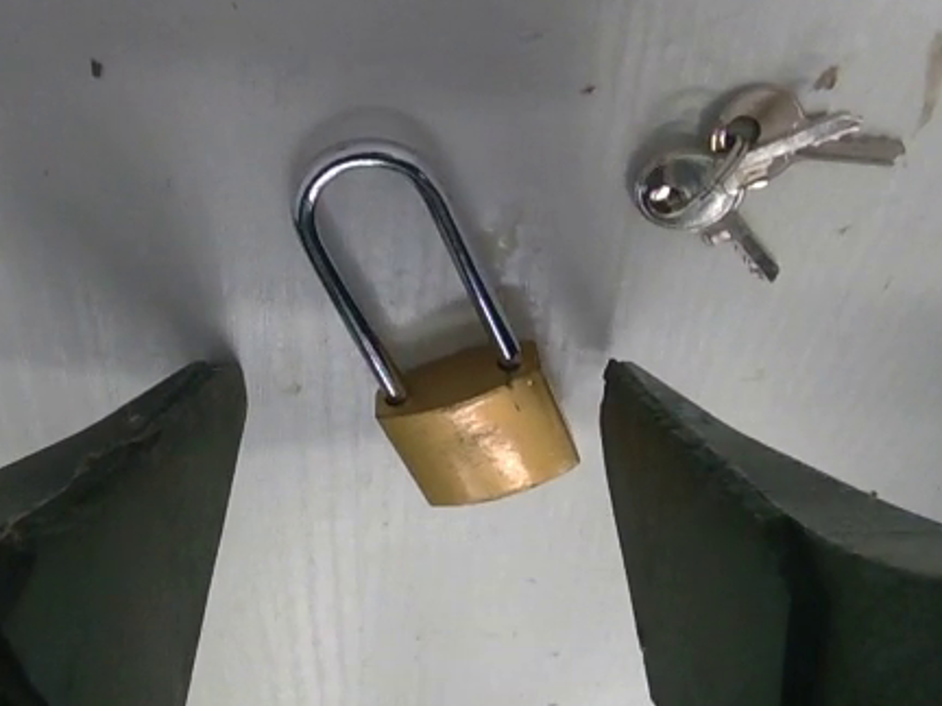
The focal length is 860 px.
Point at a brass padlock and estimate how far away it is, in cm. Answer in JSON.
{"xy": [474, 425], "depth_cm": 14.6}
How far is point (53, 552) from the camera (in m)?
0.076
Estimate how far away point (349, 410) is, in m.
0.159
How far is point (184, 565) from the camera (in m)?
0.116
